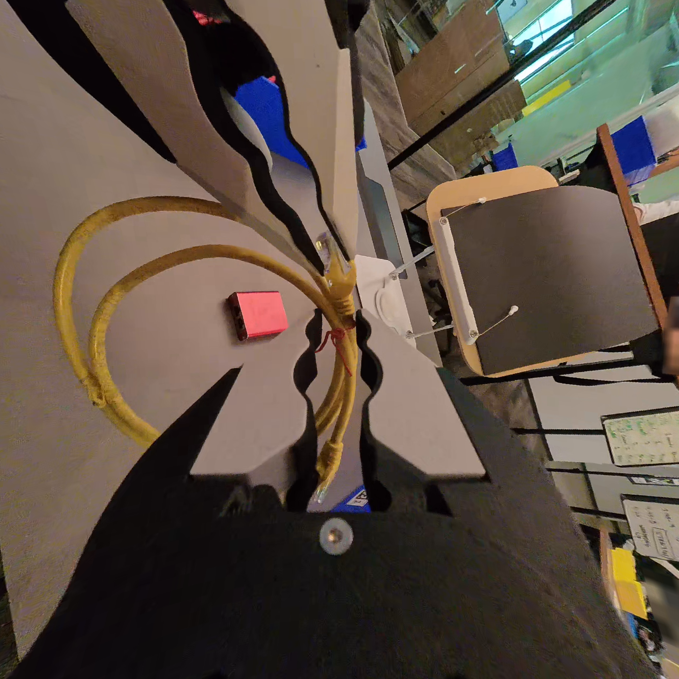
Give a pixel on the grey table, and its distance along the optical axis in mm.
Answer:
[44, 184], 253 mm

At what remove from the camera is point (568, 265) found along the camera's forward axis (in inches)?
19.05

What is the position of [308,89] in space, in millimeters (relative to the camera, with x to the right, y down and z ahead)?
(-9, -75, 85)

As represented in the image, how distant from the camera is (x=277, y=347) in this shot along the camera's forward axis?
10.3cm

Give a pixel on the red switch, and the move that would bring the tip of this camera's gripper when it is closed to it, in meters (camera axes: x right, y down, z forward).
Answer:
(259, 315), offset (-0.101, -0.015, 0.202)

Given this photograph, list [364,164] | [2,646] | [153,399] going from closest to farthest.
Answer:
[153,399]
[2,646]
[364,164]

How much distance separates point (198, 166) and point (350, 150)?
2.07 inches

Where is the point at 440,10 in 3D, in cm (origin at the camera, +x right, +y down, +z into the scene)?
(149.6, -486.5, 420.7)

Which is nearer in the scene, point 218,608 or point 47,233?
point 218,608

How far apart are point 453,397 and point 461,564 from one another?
1.75 inches

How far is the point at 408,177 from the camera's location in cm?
276.0

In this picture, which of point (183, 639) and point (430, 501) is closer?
point (183, 639)

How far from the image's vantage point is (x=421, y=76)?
2.86 metres

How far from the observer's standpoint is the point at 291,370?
92 millimetres

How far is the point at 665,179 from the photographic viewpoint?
294.1 centimetres

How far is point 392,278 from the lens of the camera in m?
0.62

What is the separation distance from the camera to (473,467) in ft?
0.21

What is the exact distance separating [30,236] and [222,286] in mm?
162

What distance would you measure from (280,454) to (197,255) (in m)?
0.11

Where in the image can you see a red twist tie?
(336,340)
